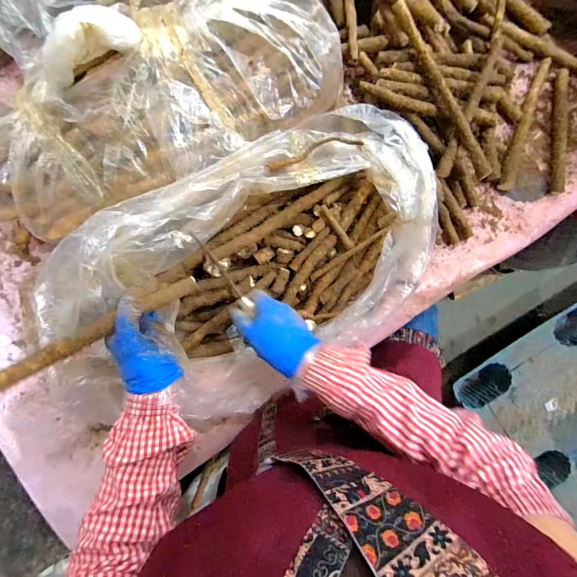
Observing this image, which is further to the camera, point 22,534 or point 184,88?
point 22,534

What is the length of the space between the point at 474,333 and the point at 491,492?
1.271 meters

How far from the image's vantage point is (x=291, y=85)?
456mm

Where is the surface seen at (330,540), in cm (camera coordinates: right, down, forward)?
(3.0, 18.1, 21.8)

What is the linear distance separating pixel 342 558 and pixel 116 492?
250 millimetres

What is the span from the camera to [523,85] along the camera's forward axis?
0.574m

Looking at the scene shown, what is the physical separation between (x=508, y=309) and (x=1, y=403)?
166.3 cm

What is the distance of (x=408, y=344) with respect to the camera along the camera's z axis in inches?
25.25

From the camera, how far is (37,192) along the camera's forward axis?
17.80 inches

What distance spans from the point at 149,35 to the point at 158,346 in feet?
1.416

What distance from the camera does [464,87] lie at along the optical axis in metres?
0.524

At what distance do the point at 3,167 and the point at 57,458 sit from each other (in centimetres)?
51.0

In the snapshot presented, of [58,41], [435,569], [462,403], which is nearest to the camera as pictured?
[435,569]

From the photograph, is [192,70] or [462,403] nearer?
[192,70]

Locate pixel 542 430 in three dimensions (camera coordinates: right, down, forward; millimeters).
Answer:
(924, 517, 1104)

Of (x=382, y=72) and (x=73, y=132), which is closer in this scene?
(x=73, y=132)

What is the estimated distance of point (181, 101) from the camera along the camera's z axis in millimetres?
432

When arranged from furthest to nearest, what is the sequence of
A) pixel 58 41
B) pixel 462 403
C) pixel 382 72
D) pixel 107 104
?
pixel 462 403, pixel 382 72, pixel 107 104, pixel 58 41

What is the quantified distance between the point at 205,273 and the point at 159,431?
0.837ft

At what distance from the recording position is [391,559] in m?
0.202

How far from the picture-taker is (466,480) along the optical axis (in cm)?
28.6

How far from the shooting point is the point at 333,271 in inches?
19.25

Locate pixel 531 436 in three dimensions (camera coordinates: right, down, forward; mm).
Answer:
(896, 547, 1117)
